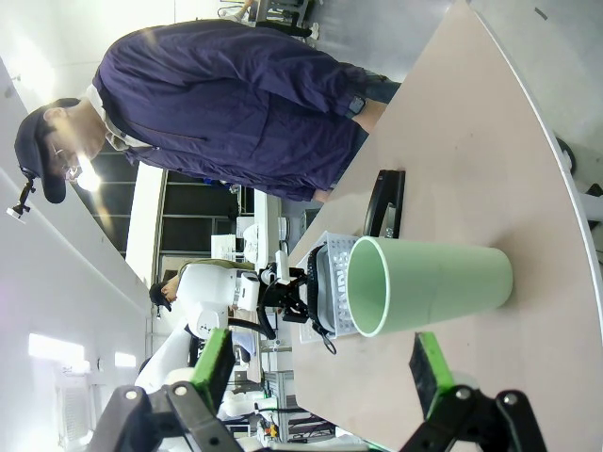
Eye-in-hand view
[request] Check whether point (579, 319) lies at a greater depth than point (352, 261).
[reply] No.
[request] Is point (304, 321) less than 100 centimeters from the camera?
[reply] Yes.
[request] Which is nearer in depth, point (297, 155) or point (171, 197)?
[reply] Point (297, 155).
